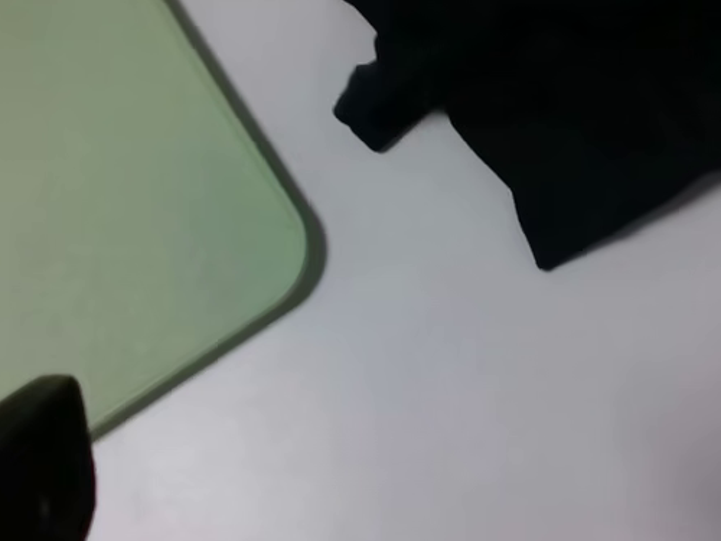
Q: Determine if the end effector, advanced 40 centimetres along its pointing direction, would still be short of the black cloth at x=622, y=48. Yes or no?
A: No
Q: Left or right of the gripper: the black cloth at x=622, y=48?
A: Right
